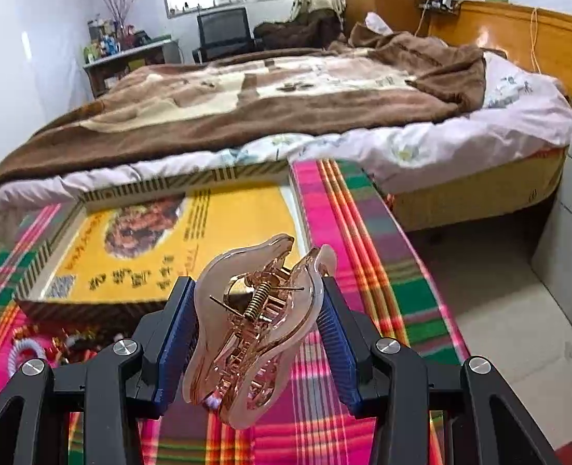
Please determine whether the surface at (270, 359) is closer to the camera than the surface at (487, 70). Return a boolean. true
Under 0.092 m from the camera, the surface at (406, 389)? Return a boolean. true
closer to camera: the surface at (222, 277) or the surface at (403, 60)? Answer in a sentence. It's the surface at (222, 277).
Tell me if the surface at (516, 136) is beyond 1 m from the camera. Return a boolean. false
how far away is the surface at (295, 255) from the camera in this shot
(Unit: m) Answer in a sentence. It's about 0.326 m away.
